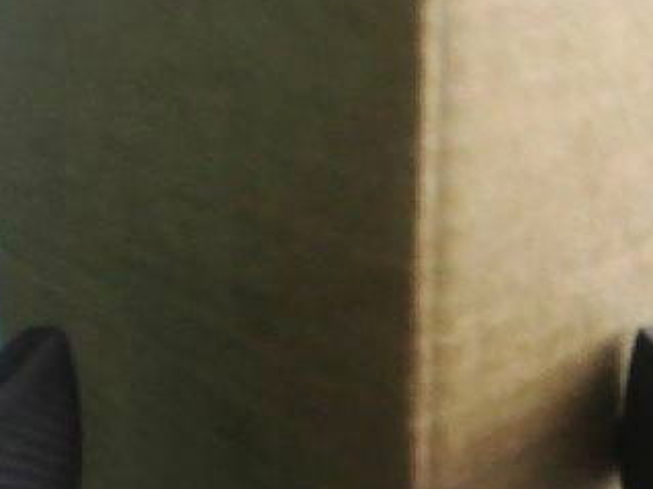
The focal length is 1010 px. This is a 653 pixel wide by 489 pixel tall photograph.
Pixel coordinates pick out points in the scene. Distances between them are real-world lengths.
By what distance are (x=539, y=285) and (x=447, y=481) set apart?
0.85 inches

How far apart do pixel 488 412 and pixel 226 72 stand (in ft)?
0.141

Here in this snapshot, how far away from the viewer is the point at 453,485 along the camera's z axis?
10.1cm

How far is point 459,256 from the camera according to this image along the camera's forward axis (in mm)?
93

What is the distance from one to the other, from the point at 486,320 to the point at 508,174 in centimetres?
1.4

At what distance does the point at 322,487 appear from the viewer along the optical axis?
4.18 inches

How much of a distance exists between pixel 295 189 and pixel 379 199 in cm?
1.0

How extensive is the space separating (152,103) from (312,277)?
0.028 metres

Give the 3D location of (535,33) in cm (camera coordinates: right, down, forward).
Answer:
(2.0, -2.0, 9.4)

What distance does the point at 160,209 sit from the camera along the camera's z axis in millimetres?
113

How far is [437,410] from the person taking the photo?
0.097m

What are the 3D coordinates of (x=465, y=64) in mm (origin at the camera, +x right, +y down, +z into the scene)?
(12, -16, 87)

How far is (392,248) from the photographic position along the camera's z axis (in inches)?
3.60

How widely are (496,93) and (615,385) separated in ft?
0.153

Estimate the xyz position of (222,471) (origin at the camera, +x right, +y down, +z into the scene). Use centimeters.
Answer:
(-1.2, 2.5, 11.7)

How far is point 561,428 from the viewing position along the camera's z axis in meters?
0.114

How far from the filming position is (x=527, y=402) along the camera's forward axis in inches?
4.24

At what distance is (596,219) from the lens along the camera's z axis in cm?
11.0
